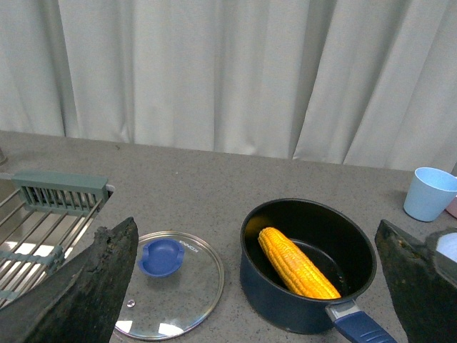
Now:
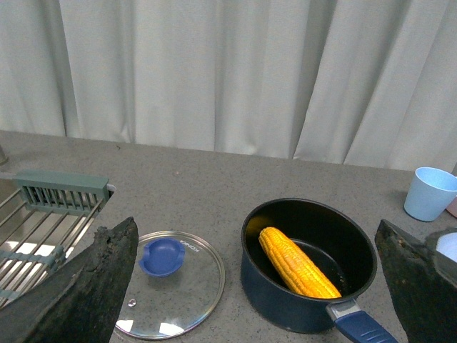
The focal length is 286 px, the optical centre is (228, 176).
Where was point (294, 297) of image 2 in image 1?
[293, 298]
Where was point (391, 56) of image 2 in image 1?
[391, 56]
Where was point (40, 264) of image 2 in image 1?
[39, 265]
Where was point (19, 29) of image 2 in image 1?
[18, 29]
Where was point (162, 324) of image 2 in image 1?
[161, 325]
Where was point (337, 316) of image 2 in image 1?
[336, 316]
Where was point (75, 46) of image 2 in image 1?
[74, 46]
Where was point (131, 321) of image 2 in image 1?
[130, 322]
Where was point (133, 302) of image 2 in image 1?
[132, 303]
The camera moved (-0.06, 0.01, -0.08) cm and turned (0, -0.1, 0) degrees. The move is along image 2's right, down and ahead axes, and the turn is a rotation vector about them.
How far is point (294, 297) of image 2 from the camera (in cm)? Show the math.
Match in image 1: (293, 298)
Lens distortion: small
Corrected for the turn = (293, 298) rotated by (0, 0.1, 0) degrees = (294, 298)
Disparity in y = 298 - 297 = 1 px, too small to triangulate
Estimated depth: about 30.4 cm
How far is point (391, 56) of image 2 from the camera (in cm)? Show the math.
Match in image 1: (391, 56)
Lens distortion: small
Corrected for the turn = (391, 56) rotated by (0, 0.1, 0) degrees = (392, 56)
Disparity in x = 392 - 391 = 1 px, too small to triangulate
Estimated depth: about 54.2 cm
